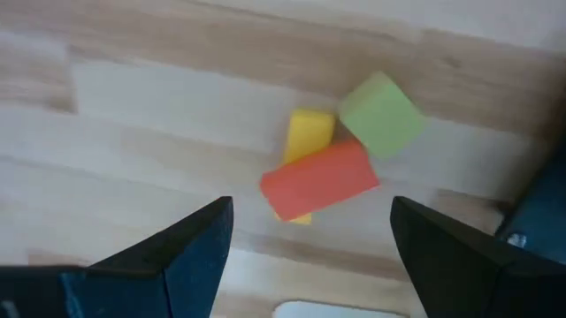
When you look at this photo, can you tell me which of the two, the red bar at (x=320, y=180) or the spot at (x=256, y=191), is positioned farther away from the camera that took it?
Answer:
The spot at (x=256, y=191)
please estimate depth for the spot at (x=101, y=112)
Answer:
18.2 centimetres
distance from camera to the green cube at (x=382, y=116)?
Answer:
14.2 centimetres
In terms of distance from the camera, does the spot at (x=324, y=171) exceed the spot at (x=87, y=153)?
Answer:
No
What's the depth of the yellow block at (x=309, y=135) in this frame?
Answer:
16.5 centimetres
Distance of the spot at (x=257, y=107) from the lens?
Answer:
17.2 centimetres
